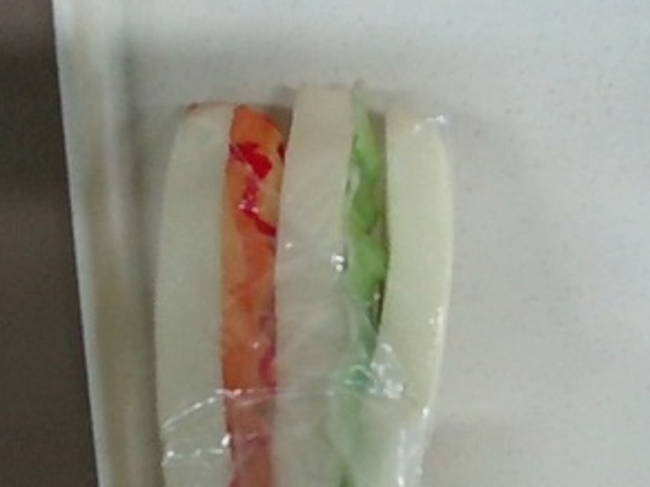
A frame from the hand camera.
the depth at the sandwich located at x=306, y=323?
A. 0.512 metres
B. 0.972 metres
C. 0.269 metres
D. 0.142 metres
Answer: D
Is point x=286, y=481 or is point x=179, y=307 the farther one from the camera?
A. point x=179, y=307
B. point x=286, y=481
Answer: A
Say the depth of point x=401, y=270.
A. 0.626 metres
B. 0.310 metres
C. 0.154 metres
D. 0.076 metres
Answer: C
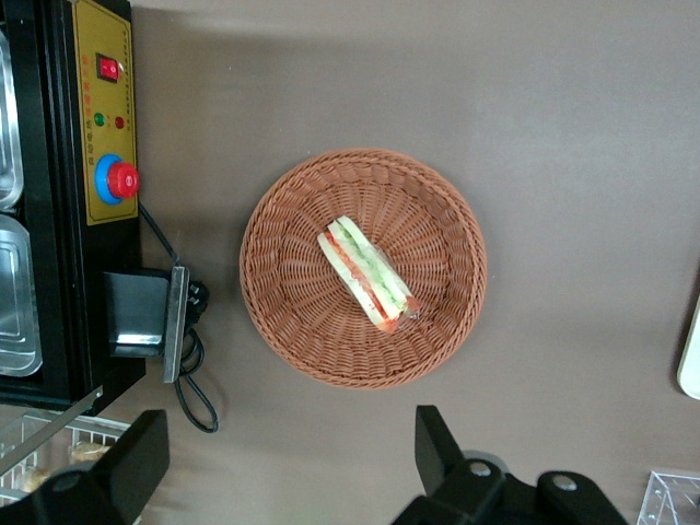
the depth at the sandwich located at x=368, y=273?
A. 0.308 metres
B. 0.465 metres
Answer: B
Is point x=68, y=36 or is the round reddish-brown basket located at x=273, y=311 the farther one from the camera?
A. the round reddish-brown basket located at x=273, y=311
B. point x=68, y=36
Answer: A
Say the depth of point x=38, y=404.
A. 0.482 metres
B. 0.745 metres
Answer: A
